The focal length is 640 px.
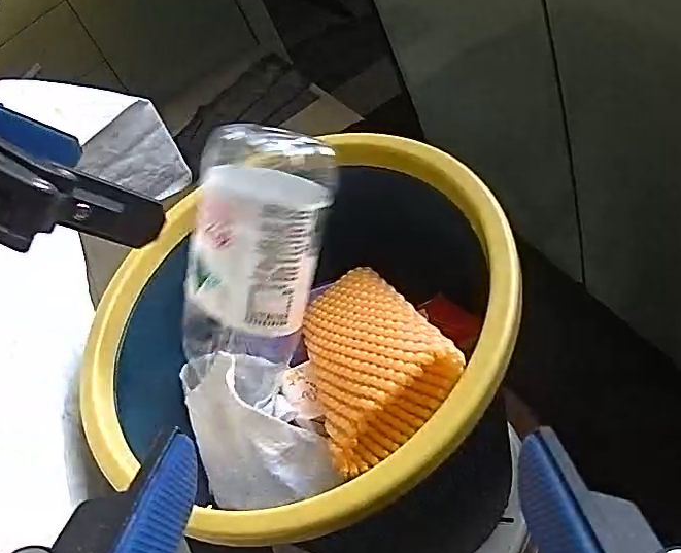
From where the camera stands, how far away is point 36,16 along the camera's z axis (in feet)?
4.636

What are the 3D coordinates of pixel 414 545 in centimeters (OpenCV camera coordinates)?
(4.4, 16.0, 35.4)

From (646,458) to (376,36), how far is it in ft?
2.524

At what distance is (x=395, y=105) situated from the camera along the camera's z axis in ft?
3.742

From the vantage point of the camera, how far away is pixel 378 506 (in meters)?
0.227

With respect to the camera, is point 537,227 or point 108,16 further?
point 108,16

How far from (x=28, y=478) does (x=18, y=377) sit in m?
0.058

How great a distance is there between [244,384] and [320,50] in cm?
115.7

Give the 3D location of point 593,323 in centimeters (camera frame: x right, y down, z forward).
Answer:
(38.3, 7.1, 90.5)

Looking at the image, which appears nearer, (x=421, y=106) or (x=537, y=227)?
(x=537, y=227)

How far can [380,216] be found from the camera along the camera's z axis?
0.368 metres

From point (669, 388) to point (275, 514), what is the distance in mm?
748

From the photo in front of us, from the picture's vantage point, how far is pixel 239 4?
1655 mm

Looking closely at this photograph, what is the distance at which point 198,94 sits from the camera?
5.789ft

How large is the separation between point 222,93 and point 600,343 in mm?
1322

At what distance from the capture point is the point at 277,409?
0.296 meters

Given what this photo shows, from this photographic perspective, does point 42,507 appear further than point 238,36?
No

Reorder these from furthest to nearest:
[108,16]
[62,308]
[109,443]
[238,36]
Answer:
[238,36]
[108,16]
[62,308]
[109,443]

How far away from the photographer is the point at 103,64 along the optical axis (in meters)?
1.577

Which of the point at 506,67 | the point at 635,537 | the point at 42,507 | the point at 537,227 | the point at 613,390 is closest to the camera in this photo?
the point at 635,537

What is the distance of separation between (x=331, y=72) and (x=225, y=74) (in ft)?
1.772

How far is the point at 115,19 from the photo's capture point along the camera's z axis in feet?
4.998

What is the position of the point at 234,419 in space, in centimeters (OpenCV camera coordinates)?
(-5.0, 6.7, 29.1)
